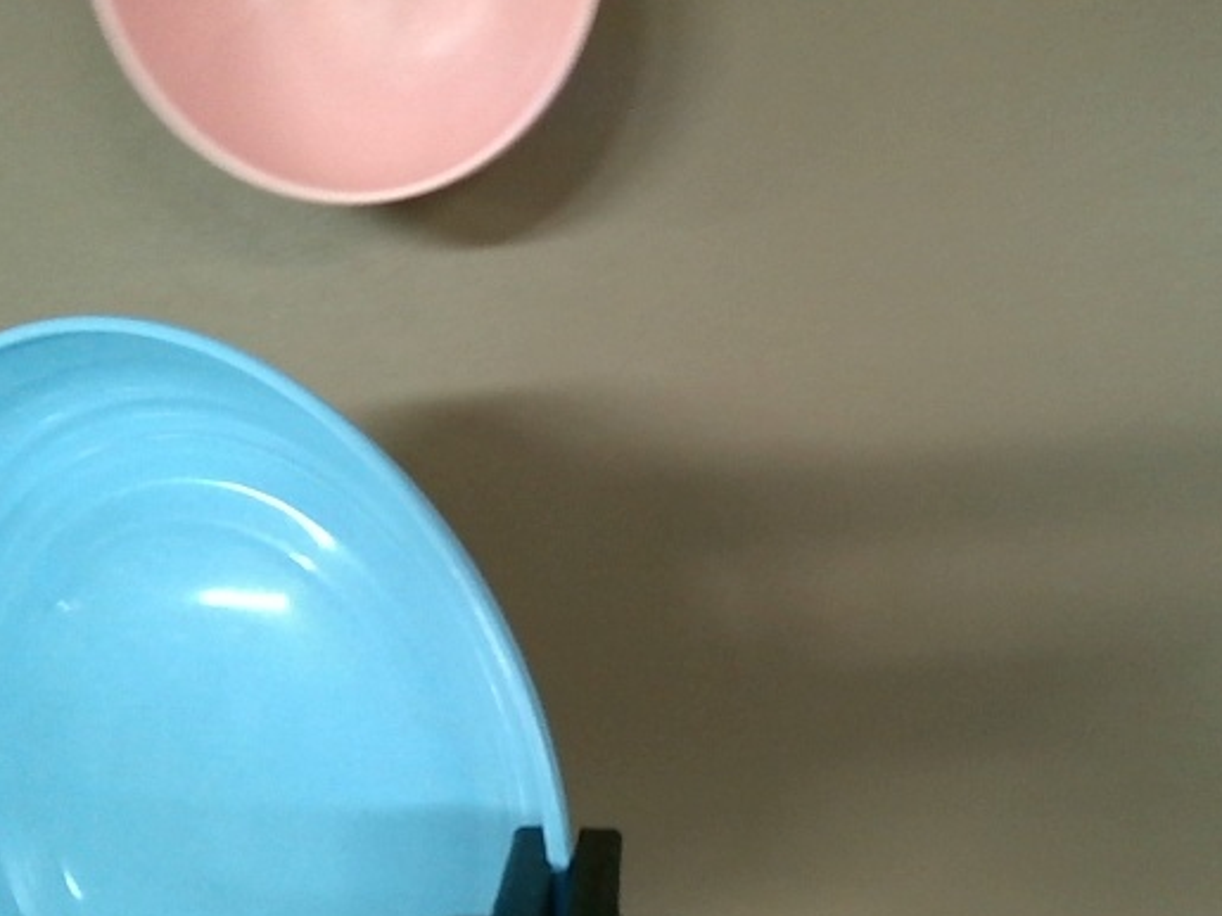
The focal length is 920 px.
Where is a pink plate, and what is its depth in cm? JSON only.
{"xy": [333, 91], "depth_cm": 27.7}
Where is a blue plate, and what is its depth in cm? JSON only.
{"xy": [207, 720], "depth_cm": 17.6}
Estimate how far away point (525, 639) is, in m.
0.33
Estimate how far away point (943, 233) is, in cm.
29.2
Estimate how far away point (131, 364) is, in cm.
15.5
